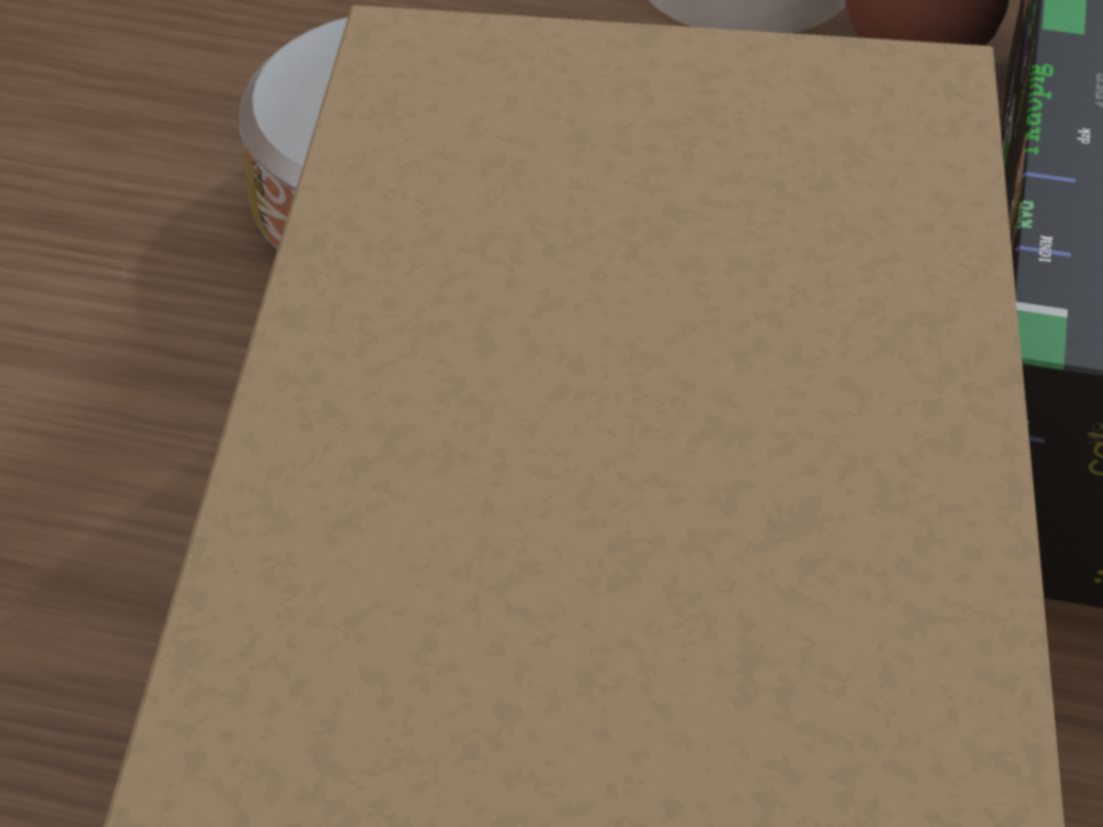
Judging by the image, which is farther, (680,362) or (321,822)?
(680,362)

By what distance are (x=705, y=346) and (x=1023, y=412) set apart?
0.193 ft

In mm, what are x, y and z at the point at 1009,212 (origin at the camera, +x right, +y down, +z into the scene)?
(108, -47, 475)

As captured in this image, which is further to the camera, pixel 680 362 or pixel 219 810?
pixel 680 362

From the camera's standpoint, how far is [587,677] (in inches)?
12.55

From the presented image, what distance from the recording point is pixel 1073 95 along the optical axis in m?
0.47

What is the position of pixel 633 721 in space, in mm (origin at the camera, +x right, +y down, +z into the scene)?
(13, 48, 313)

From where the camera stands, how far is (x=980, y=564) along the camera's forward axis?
336 millimetres

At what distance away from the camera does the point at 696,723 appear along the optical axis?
0.31m

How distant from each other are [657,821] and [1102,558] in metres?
0.18

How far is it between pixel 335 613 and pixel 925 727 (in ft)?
0.32

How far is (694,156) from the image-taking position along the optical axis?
41.3 cm

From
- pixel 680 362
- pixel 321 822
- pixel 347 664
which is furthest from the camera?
pixel 680 362

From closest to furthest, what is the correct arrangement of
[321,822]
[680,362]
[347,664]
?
1. [321,822]
2. [347,664]
3. [680,362]

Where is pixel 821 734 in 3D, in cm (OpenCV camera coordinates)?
(4.2, 5.0, 31.1)

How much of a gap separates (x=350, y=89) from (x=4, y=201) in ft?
0.54

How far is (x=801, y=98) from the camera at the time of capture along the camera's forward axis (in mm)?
427

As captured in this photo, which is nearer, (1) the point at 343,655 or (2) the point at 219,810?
(2) the point at 219,810

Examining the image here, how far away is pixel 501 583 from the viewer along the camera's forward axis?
33.2 cm

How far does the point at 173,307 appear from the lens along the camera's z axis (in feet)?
1.71

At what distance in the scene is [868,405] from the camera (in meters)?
0.36

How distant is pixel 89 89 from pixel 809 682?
0.35m
